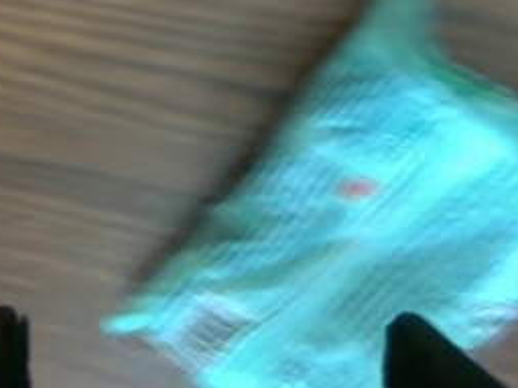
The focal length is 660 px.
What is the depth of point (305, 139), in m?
0.15
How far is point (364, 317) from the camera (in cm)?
15.2
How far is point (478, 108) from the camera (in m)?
0.13
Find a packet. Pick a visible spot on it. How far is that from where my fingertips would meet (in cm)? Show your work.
Where the fingertips would meet: at (221, 344), depth ≈ 9.5 cm
Packet: at (425, 204), depth ≈ 14.1 cm
Ahead = object depth - fingertip depth = 14.1 - 9.5 = 4.6 cm
Right of the fingertips ≈ 4.4 cm
Down from the fingertips ≈ -1.3 cm
Distance = √(ahead² + right² + down²) = √(4.6² + 4.4² + (-1.3)²) = 6.5 cm
